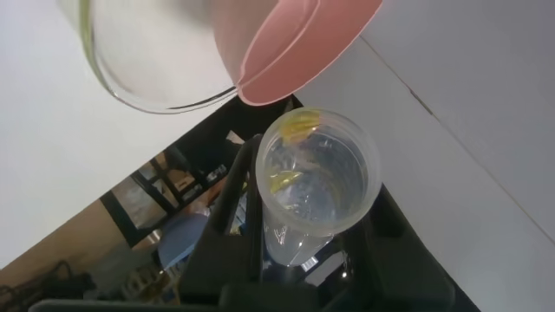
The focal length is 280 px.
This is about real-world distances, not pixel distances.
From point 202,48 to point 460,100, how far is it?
0.966ft

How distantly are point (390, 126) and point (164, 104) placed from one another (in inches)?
13.85

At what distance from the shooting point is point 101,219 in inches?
86.50

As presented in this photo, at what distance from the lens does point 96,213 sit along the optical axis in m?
2.060

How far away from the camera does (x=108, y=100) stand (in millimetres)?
225

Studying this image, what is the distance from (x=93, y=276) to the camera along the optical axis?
8.889 ft

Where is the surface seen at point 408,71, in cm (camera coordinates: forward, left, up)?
(36.7, -17.4, 11.5)

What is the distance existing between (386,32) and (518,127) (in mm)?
183

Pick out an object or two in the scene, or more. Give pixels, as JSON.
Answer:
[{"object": "yellow tube", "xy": [283, 181]}]

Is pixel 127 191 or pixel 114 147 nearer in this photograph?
pixel 114 147

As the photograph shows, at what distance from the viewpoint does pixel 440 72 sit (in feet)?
1.080

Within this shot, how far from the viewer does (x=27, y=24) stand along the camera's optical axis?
0.141 metres

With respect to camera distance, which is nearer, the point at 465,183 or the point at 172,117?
the point at 172,117

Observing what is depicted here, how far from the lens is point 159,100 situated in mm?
270

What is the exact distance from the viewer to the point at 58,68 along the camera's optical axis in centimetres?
17.2

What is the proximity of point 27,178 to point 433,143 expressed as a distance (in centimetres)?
47.1

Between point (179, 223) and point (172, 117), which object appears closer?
point (172, 117)

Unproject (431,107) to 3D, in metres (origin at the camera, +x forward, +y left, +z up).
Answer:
(0.372, -0.207, 0.068)
